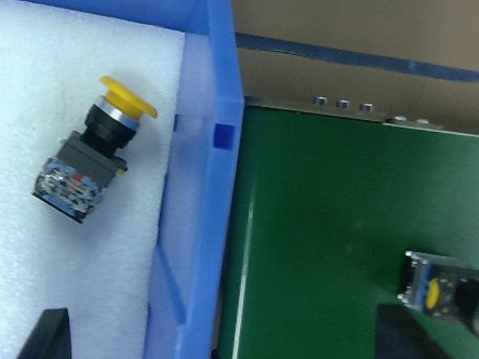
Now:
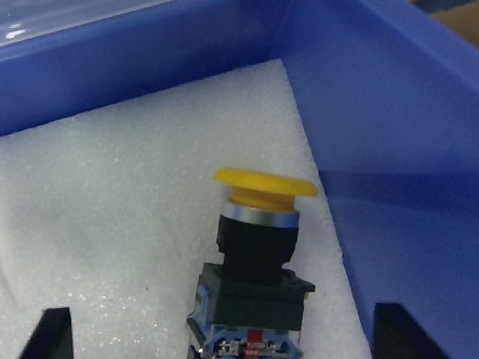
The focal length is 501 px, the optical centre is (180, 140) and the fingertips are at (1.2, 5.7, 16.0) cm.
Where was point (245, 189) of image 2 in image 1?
[115, 94]
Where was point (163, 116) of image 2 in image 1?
[92, 31]
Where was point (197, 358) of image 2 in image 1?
[39, 176]
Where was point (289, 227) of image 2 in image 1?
[129, 128]
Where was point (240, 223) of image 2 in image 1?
[101, 111]
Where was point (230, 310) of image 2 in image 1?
[69, 156]
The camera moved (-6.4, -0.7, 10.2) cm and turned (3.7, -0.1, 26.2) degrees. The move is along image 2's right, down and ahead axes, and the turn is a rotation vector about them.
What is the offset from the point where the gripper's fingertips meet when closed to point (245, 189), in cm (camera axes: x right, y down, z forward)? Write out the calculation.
In image 1: (115, 94)
Lens distortion: small
Corrected for the turn = (115, 94) rotated by (-3.7, 0.1, -26.2) degrees = (110, 158)
Shift in x = 110 - 245 = -135 px
Pixels from centre = 110 - 180 = -70 px
Depth = (focal length · move right - pixels from centre · move ahead) / shift = (501 · (-6.4) - (-70) · 10.2) / (-135) = (-3206.4 - (-714)) / (-135) = -2492.4 / (-135) = 18.5 cm
Right of the camera = (x - centre x) · depth / focal length = (245 - 180) · 18.5 / 501 = 2.4 cm
Down from the camera = (y - centre y) · depth / focal length = (189 - 140) · 18.5 / 501 = 1.8 cm
From the fingertips = (right, down, depth) - fingertips = (2.4, 1.8, 18.5) - (1.2, 5.7, 16.0) = (1.2, -3.9, 2.5) cm
Would the fingertips close on that exact spot? no
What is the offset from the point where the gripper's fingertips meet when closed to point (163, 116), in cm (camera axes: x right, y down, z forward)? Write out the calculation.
In image 1: (92, 31)
Lens distortion: small
Corrected for the turn = (92, 31) rotated by (-3.7, 0.1, -26.2) degrees = (62, 113)
Shift in x = 62 - 163 = -101 px
Pixels from centre = 62 - 180 = -118 px
Depth = (focal length · move right - pixels from centre · move ahead) / shift = (501 · (-6.4) - (-118) · 10.2) / (-101) = (-3206.4 - (-1203.6)) / (-101) = -2002.8 / (-101) = 19.8 cm
Right of the camera = (x - centre x) · depth / focal length = (163 - 180) · 19.8 / 501 = -0.7 cm
Down from the camera = (y - centre y) · depth / focal length = (116 - 140) · 19.8 / 501 = -0.9 cm
From the fingertips = (right, down, depth) - fingertips = (-0.7, -0.9, 19.8) - (1.2, 5.7, 16.0) = (-1.9, -6.6, 3.8) cm
Would the fingertips close on that exact spot? no
